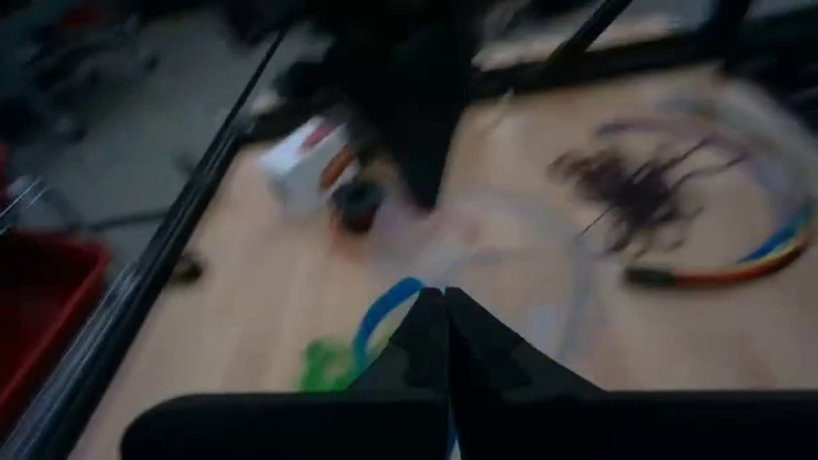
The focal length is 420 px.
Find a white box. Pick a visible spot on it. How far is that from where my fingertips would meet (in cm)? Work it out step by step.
Where the fingertips would meet: at (450, 305), depth ≈ 11.0 cm
White box: at (311, 164), depth ≈ 48.9 cm
Ahead = object depth - fingertip depth = 48.9 - 11.0 = 37.9 cm
Right of the fingertips ≈ -12.9 cm
Down from the fingertips ≈ -10.1 cm
Distance = √(ahead² + right² + down²) = √(37.9² + (-12.9)² + (-10.1)²) = 41.3 cm
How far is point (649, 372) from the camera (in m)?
0.303
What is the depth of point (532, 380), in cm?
6.1
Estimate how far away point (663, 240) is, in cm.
38.0
